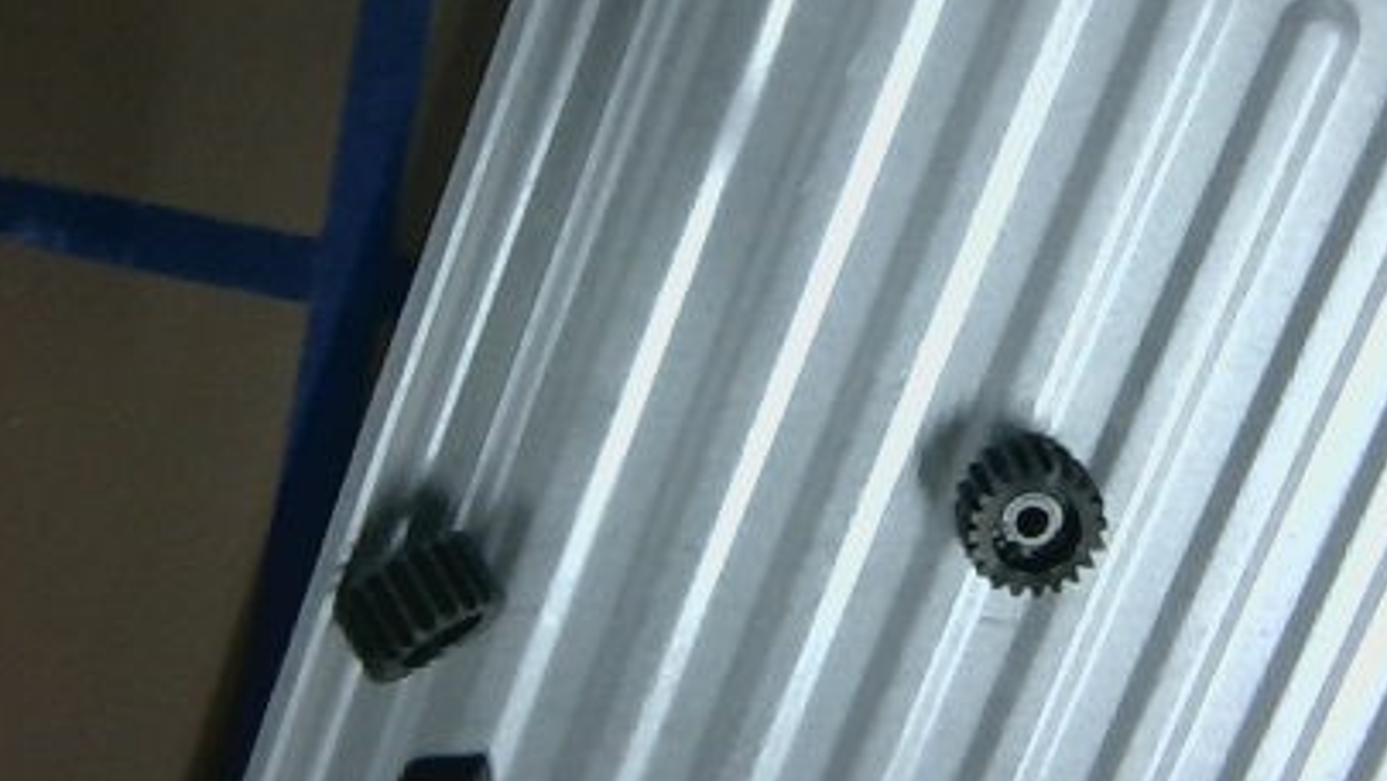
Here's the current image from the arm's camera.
**Question:** Compared to 0.009 m, is the small black toothed bearing gear seen at (x=1032, y=508) wider?
**Answer:** yes

